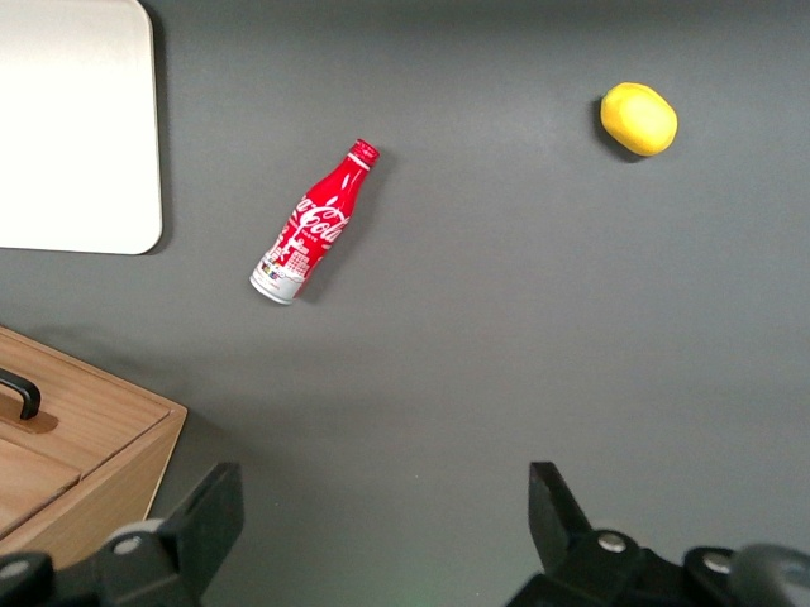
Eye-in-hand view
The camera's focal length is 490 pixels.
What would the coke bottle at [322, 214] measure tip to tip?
approximately 19.2 cm
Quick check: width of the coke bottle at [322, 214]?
approximately 5.3 cm
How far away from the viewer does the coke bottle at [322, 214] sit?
approximately 49.2 cm
